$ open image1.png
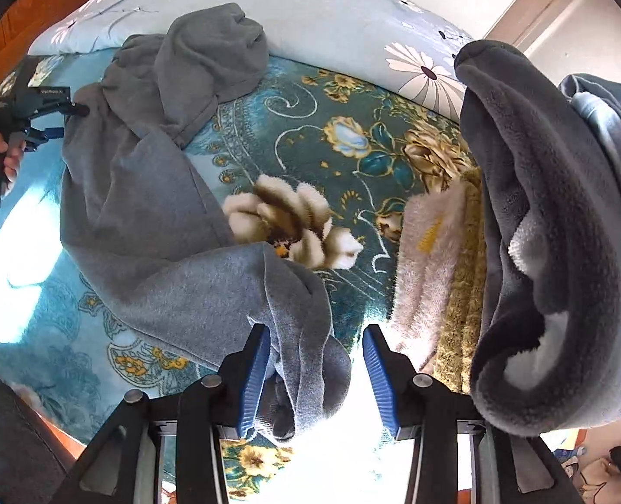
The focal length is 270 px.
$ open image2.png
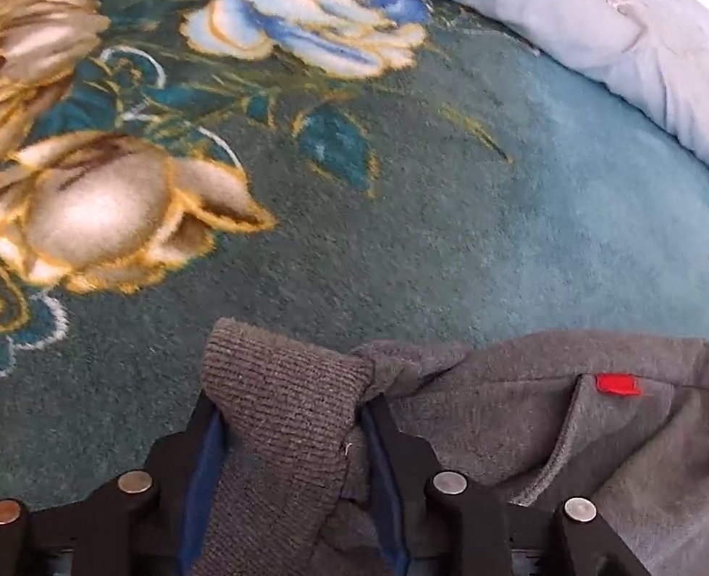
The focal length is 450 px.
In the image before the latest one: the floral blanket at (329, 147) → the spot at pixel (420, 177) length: 14 cm
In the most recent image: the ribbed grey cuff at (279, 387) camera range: 11 cm
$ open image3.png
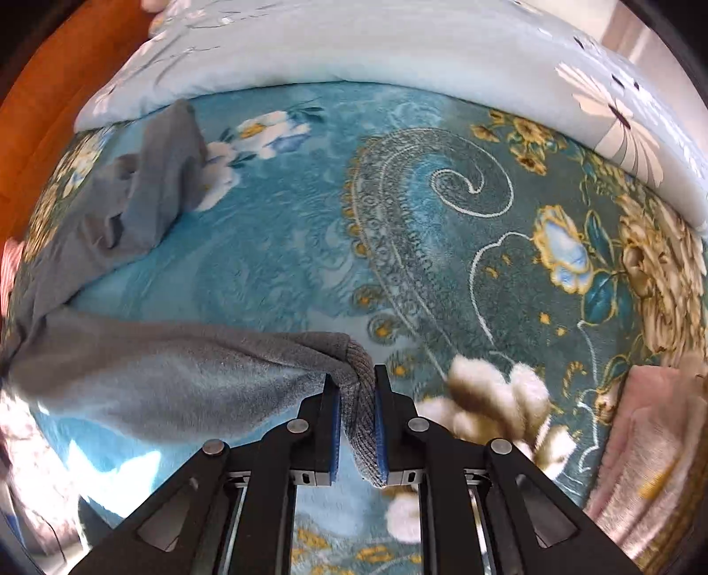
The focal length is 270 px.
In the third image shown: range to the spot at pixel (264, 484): 5 cm
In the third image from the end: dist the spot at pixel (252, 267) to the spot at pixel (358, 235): 14 cm
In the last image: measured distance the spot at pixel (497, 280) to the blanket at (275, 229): 19 cm
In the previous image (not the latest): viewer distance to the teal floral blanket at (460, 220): 20 cm
